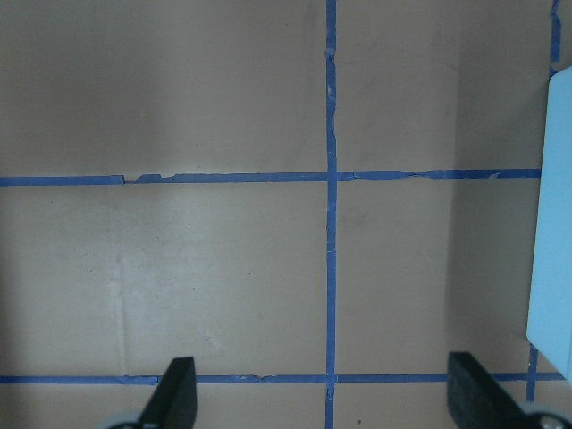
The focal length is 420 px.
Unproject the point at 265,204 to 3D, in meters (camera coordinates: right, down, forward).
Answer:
(-0.025, -0.012, 0.465)

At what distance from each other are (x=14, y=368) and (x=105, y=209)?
0.757 ft

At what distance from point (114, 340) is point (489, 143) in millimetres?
482

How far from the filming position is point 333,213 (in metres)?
0.47

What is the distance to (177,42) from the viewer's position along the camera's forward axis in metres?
0.44

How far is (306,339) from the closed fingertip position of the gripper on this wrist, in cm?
34.0

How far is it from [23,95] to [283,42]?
288 mm

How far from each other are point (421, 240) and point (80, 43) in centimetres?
42.8

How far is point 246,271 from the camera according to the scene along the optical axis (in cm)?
47.7

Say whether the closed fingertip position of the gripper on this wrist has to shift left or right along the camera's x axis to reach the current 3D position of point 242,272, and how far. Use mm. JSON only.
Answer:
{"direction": "left", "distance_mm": 64}

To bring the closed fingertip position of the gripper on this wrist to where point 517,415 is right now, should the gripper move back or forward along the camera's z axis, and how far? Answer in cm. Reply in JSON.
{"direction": "back", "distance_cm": 5.1}

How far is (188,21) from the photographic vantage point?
0.44m

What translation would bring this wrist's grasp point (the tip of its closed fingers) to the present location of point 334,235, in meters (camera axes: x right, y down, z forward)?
(0.041, -0.034, 0.309)

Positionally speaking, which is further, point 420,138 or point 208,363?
point 208,363

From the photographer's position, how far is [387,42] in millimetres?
437

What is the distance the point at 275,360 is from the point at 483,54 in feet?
1.35

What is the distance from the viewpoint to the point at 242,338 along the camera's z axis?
0.49 m

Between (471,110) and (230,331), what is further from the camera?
(230,331)

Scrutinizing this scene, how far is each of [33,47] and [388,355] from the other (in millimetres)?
523

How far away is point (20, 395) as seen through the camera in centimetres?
50.4

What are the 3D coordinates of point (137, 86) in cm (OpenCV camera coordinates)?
(-16.2, -13.8, 44.7)

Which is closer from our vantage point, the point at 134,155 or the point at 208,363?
the point at 134,155

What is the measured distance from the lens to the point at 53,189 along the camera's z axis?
1.528 ft

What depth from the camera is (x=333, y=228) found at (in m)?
0.47

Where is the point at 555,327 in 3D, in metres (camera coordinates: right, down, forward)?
(0.274, 0.116, 0.424)
